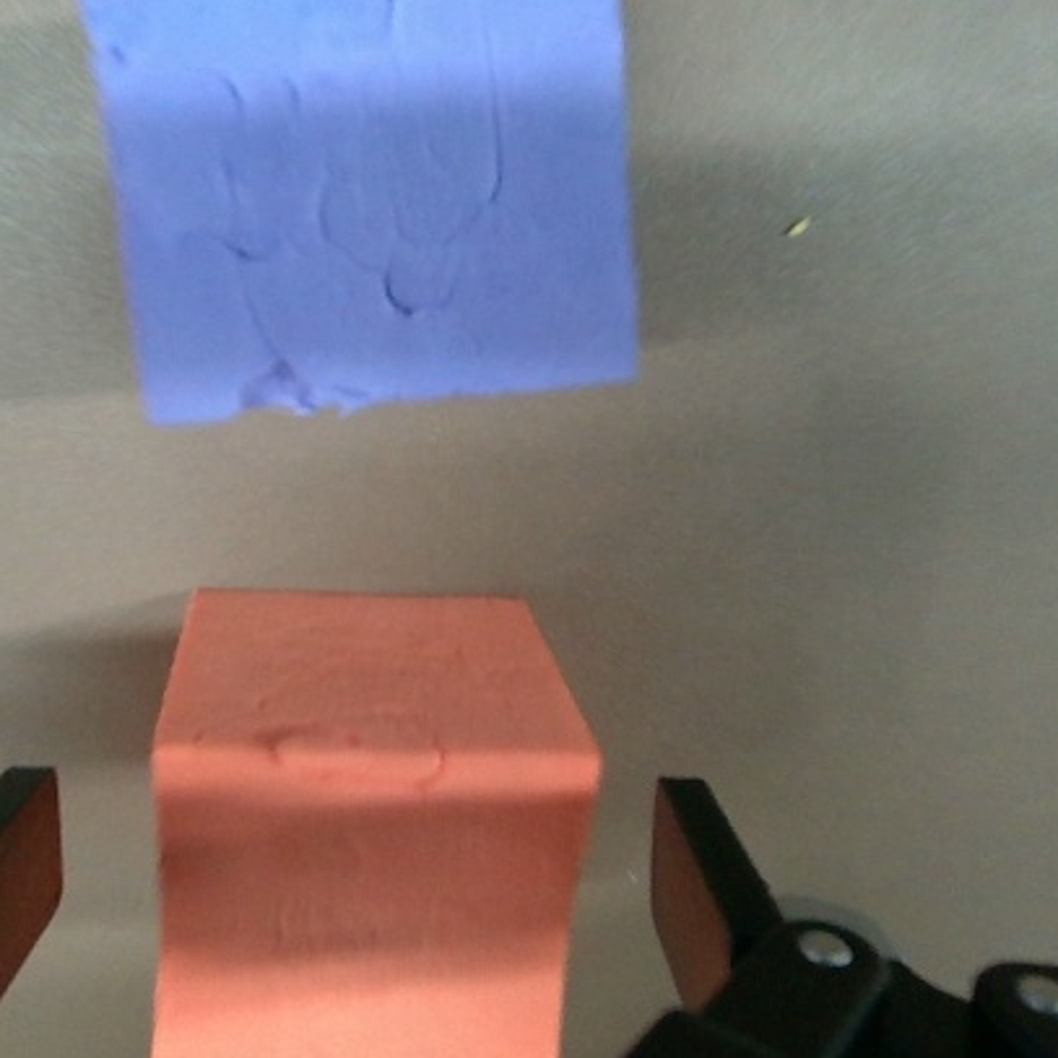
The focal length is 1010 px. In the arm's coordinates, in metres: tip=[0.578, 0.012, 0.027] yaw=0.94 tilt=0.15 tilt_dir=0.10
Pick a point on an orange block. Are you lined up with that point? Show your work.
Orange block: pixel (362, 822)
Spot straight below the gripper: (358, 833)
Gap right in the picture ≈ 0.000 m
Gap up in the picture ≈ 0.016 m
Picture right, in the arm's axes = (cos(yaw), sin(yaw)) = (cos(0.94), sin(0.94)) = (0.590, 0.808)
Picture up, in the arm's axes = (-sin(yaw), cos(yaw)) = (-0.808, 0.590)
Move = gap right * picture right + gap up * picture up = 0.000 * (0.590, 0.808) + 0.016 * (-0.808, 0.590) = (-0.013, 0.009) m
New position = tip + move = (0.578, 0.012) + (-0.013, 0.009) = (0.565, 0.021) m
Length of the move = sqrt((-0.013)^2 + 0.009^2) = 0.016 m
Lined up (within 0.02 m)? 0.016 < 0.02, so yes
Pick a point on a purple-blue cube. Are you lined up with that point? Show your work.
Purple-blue cube: pixel (362, 144)
Spot straight below the gripper: (358, 833)
Gap right in the picture ≈ 0.003 m
Gap up in the picture ≈ 0.105 m
Picture right, in the arm's axes = (cos(yaw), sin(yaw)) = (cos(0.94), sin(0.94)) = (0.590, 0.808)
Picture up, in the arm's axes = (-sin(yaw), cos(yaw)) = (-0.808, 0.590)
Move = gap right * picture right + gap up * picture up = 0.003 * (0.590, 0.808) + 0.105 * (-0.808, 0.590) = (-0.083, 0.064) m
New position = tip + move = (0.578, 0.012) + (-0.083, 0.064) = (0.495, 0.076) m
Length of the move = sqrt((-0.083)^2 + 0.064^2) = 0.105 m
Lined up (within 0.02 m)? 0.105 >= 0.02, so no
